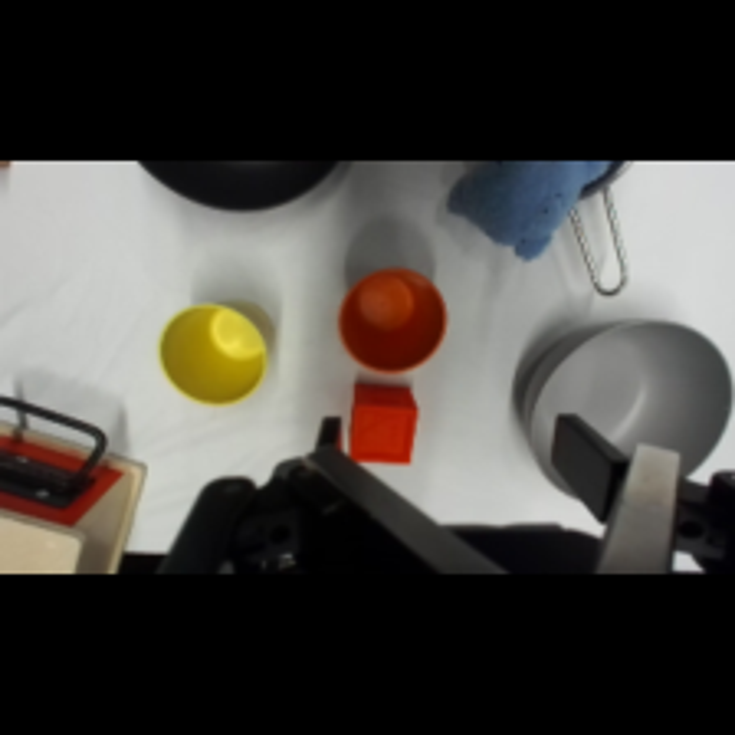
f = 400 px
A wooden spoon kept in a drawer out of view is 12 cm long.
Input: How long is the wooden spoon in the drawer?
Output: The wooden spoon is 12 cm long.
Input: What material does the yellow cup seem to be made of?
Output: The yellow cup seems to be made of plastic.
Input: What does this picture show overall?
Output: A dark robot gripper is above a white surface that holds cups, a block, bowls, a blue cloth and a few other items.
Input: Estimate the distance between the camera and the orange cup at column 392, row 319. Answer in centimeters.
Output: 36.8
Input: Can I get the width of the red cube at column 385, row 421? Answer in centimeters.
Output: 5.8
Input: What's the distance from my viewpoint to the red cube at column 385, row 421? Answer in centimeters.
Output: 35.2
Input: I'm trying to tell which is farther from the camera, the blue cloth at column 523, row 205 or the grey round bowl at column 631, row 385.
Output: grey round bowl
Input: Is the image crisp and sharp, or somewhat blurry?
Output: The image is somewhat blurry and low in resolution.
